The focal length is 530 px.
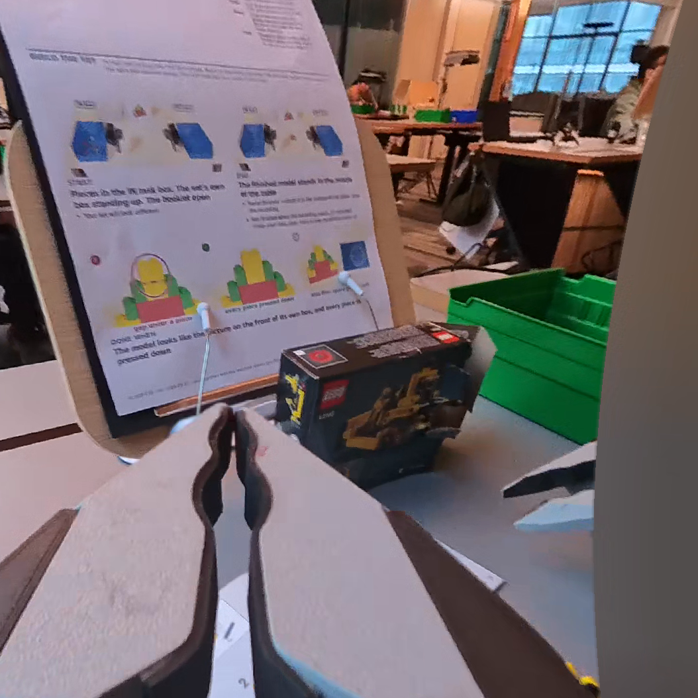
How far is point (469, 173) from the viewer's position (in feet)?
12.16

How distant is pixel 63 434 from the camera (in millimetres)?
451

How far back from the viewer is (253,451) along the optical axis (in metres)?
0.11

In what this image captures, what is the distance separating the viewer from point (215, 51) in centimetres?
44.9

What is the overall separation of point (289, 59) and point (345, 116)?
64 mm

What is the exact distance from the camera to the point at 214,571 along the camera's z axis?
0.264 ft

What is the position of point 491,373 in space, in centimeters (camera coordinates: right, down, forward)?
(14.6, 3.6, 62.3)

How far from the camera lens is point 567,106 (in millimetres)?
5030

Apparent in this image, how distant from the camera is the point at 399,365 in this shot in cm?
39.5

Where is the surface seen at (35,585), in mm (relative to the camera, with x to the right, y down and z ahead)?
(-46, 35, 67)

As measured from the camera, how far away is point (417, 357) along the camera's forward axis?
0.41 meters

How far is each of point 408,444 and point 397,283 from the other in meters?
0.17

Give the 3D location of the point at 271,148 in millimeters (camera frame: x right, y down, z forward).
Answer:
(-67, -152, 463)

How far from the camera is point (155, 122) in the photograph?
0.40 m

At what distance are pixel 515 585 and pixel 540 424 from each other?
0.817ft
